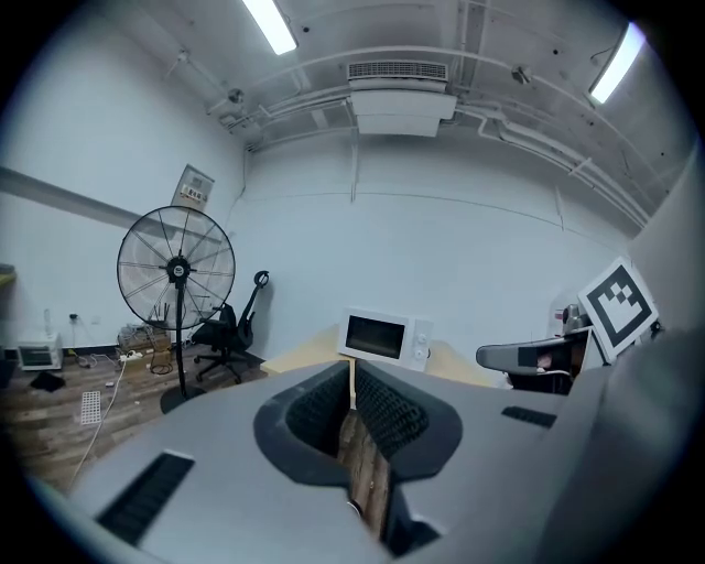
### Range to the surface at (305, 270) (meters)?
1.839

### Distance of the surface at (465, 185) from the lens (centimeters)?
157.1

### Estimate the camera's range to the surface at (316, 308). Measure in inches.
69.9

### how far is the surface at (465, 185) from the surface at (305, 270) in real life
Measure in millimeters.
2087

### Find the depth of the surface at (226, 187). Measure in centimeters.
193.7

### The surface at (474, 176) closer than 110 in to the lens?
Yes.

